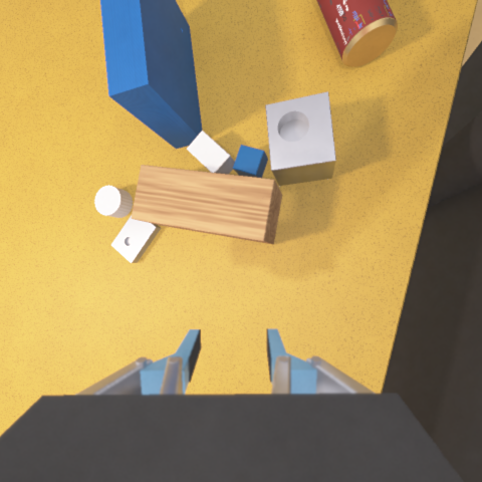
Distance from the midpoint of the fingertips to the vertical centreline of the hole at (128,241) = 0.24m
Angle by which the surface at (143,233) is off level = 1°
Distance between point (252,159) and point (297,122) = 0.07m
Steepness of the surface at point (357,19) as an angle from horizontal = 23°
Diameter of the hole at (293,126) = 0.04m
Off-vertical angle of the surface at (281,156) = 90°
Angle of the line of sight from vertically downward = 16°
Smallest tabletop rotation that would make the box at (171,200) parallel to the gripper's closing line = 11°
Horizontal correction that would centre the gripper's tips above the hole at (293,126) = 0.20m
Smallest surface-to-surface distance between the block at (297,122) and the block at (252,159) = 0.01m
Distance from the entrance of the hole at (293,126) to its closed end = 0.02m
